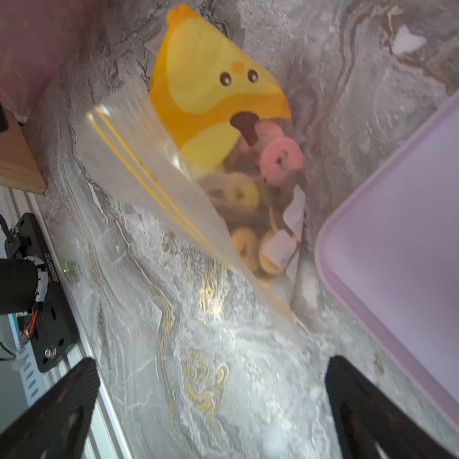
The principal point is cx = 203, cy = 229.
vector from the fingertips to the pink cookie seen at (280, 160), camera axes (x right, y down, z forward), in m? (0.047, -0.091, 0.075)
